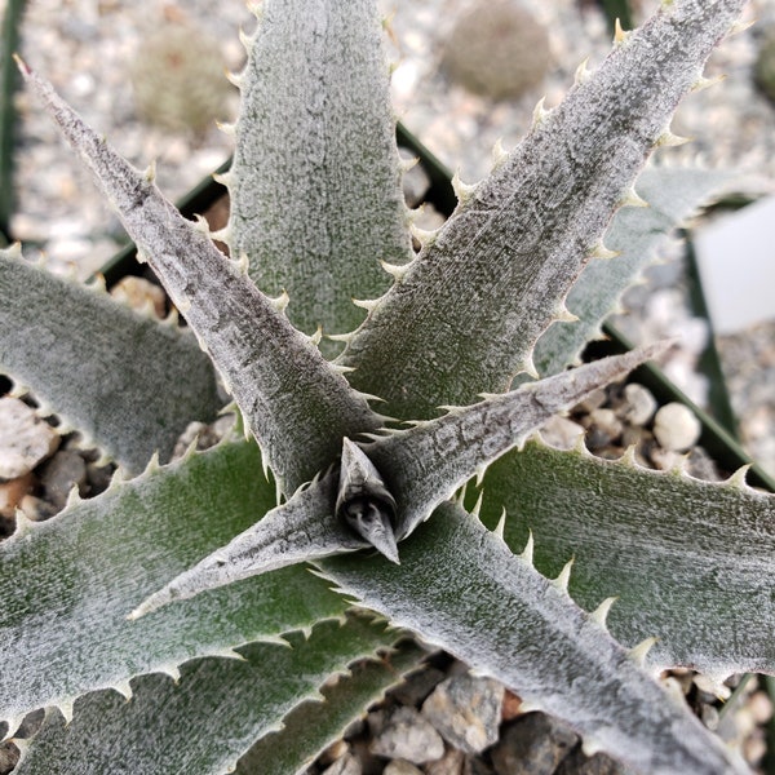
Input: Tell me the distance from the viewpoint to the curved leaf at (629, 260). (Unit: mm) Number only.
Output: 166
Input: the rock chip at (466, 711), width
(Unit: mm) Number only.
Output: 10
